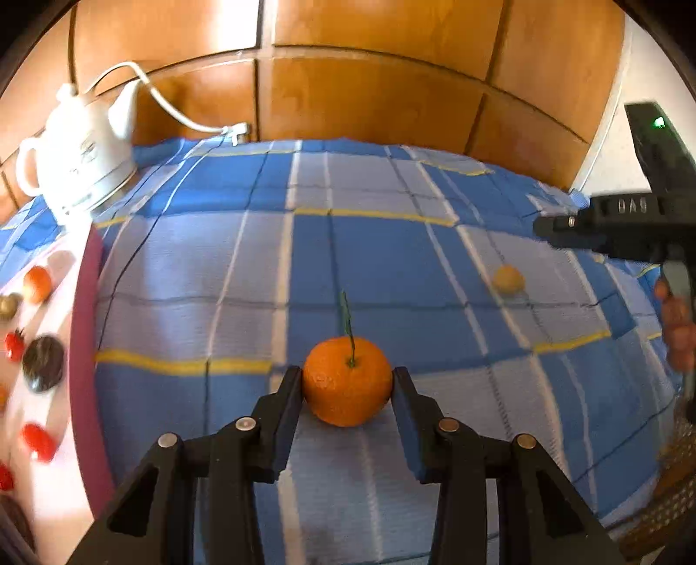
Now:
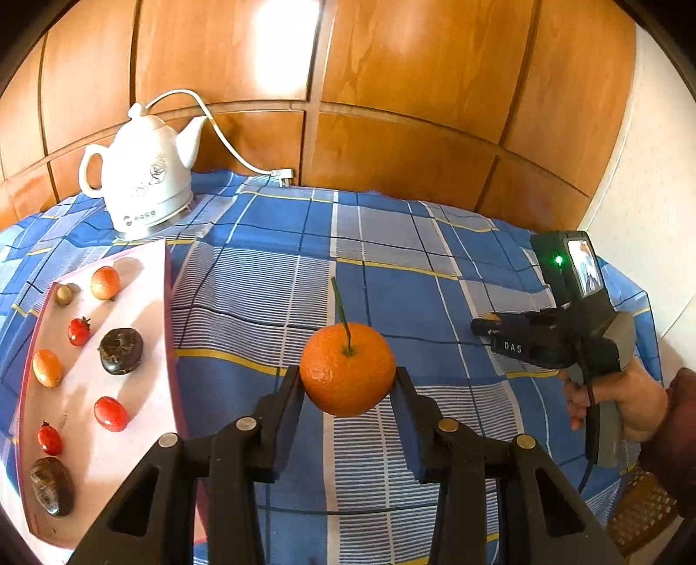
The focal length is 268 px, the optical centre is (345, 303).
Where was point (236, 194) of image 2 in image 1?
[183, 160]
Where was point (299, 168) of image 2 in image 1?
[256, 122]
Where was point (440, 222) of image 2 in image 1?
[425, 165]
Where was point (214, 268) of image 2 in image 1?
[145, 244]
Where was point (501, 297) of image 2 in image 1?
[509, 245]
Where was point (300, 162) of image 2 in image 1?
[257, 116]
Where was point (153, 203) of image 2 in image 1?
[88, 184]
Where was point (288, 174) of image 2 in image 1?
[242, 129]
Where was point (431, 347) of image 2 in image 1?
[430, 316]
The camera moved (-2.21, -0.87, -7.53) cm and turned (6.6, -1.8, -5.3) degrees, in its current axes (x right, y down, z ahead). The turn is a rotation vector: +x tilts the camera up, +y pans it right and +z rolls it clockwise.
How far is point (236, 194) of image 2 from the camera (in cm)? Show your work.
Same point in image 1: (183, 160)
Lens distortion: too large to triangulate
Depth by eye ≈ 40.2 cm
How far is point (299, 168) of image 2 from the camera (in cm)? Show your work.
Same point in image 1: (256, 122)
Lens distortion: too large to triangulate
Depth by eye ≈ 46.5 cm
